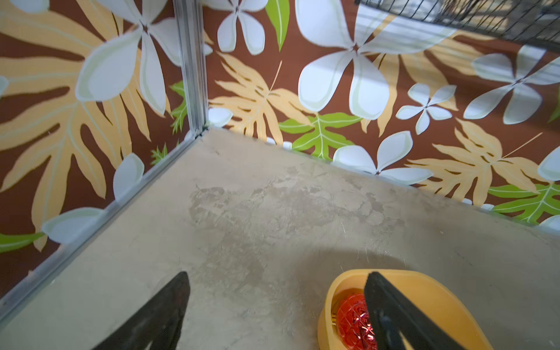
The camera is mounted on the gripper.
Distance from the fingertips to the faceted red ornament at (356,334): 162 millimeters.
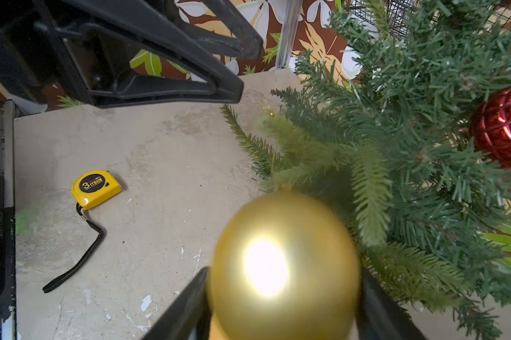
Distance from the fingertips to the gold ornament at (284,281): 24 millimeters.
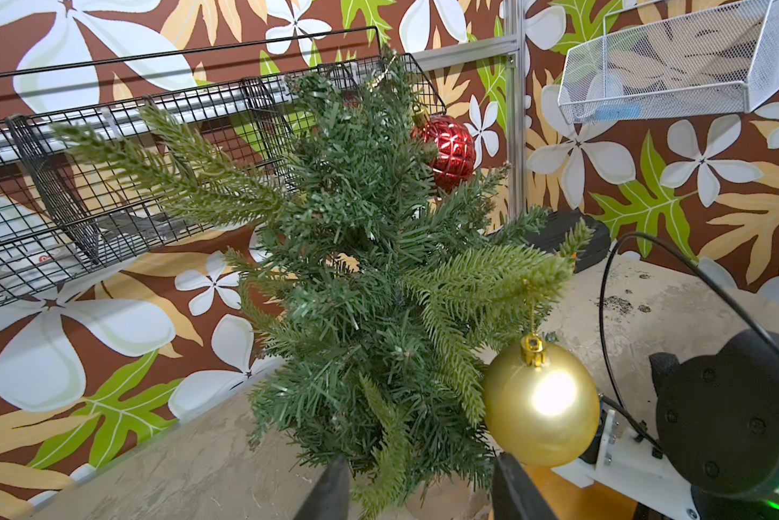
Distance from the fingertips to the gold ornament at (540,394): 87 millimeters.
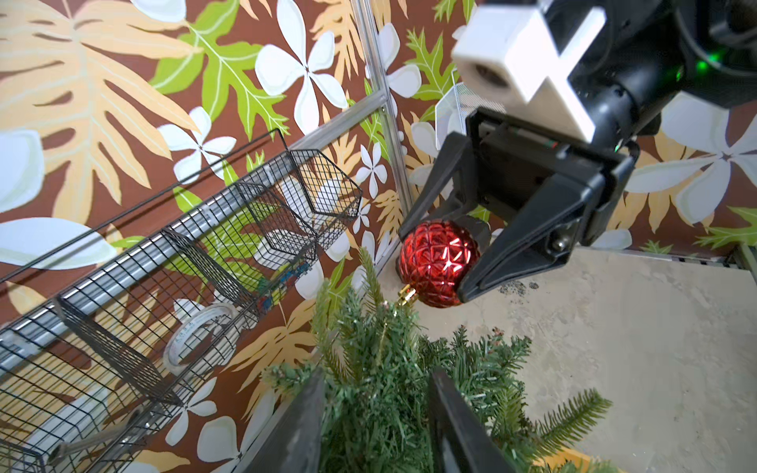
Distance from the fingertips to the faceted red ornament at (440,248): 85 millimeters.
